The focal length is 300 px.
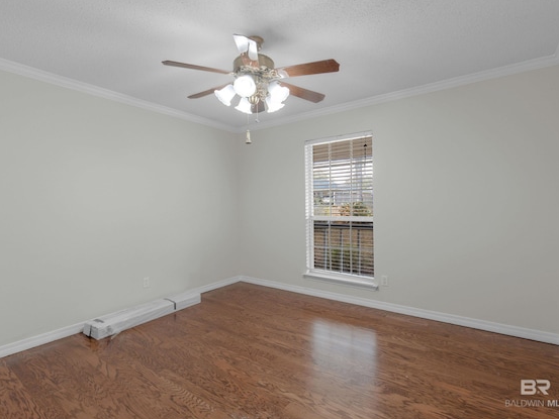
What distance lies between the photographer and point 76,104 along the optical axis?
2979 mm

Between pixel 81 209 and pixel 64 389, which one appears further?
pixel 81 209

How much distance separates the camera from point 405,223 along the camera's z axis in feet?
11.6

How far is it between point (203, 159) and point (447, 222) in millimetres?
3194

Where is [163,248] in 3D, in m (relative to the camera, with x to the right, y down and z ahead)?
(-1.50, 0.51, 3.84)

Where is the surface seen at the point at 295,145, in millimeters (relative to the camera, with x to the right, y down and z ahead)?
(221, -908, 4359)

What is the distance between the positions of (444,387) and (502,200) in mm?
1836

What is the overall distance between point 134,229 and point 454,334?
11.7 feet

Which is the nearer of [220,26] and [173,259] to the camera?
[220,26]

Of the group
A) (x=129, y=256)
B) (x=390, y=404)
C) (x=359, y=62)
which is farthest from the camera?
(x=129, y=256)

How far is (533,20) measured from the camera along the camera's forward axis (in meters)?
2.18

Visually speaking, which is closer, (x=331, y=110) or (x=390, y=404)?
(x=390, y=404)

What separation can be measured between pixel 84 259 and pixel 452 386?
3424mm

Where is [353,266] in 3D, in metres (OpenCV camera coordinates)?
(0.96, 0.75, 4.07)

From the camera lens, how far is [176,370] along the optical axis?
93.2 inches

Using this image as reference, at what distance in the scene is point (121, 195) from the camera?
3.38m

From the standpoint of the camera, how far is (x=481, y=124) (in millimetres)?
3086

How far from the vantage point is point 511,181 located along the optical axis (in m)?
2.96

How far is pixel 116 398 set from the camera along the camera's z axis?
6.62ft

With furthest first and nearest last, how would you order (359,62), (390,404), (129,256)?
(129,256) > (359,62) > (390,404)

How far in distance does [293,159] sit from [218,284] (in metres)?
2.20

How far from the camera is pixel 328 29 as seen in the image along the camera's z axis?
220cm

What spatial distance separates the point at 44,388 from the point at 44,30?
2564 millimetres
